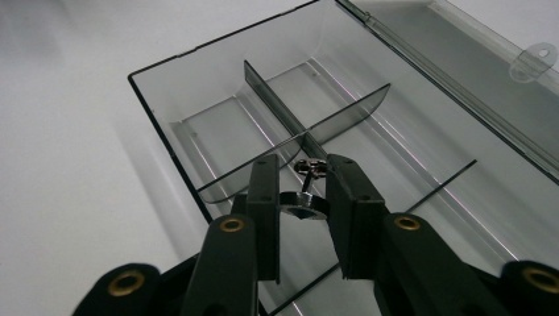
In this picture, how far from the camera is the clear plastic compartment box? 17.6 centimeters or so.
